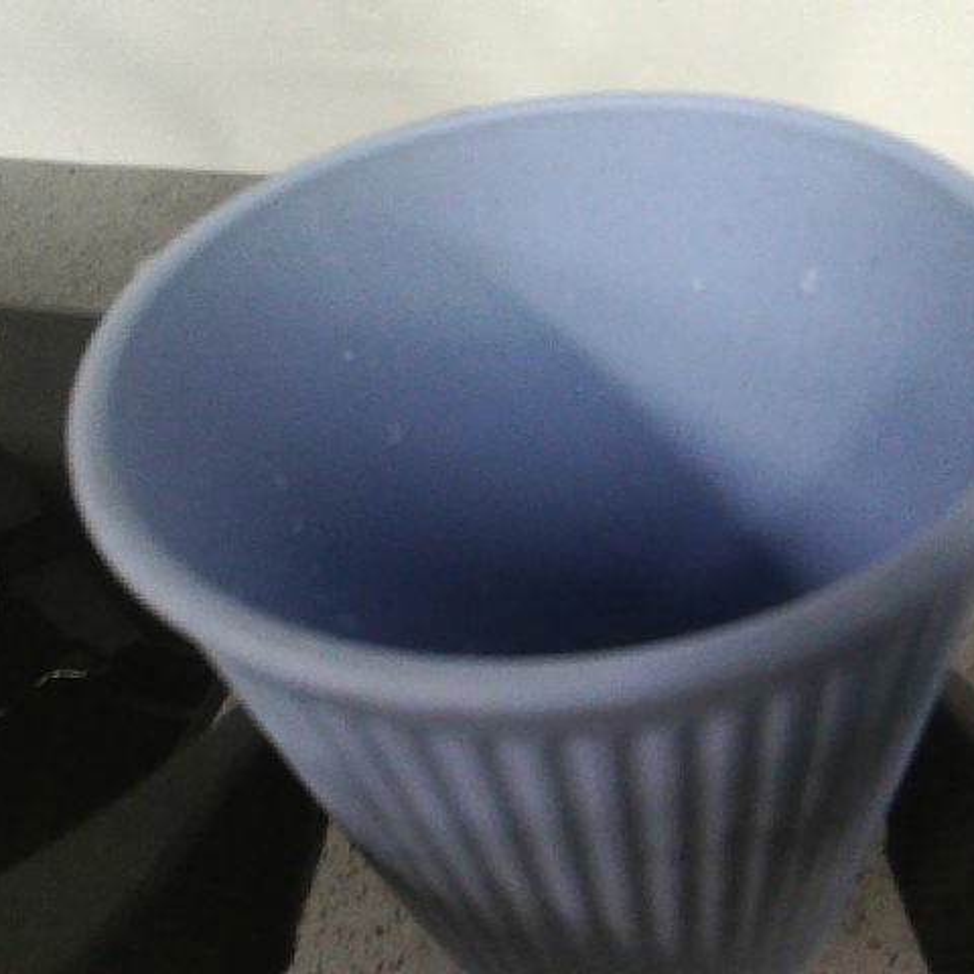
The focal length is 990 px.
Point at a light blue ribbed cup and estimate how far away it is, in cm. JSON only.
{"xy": [575, 451], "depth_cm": 13.4}
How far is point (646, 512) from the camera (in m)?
0.140
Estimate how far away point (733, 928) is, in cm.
9.0
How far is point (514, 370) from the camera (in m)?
0.124
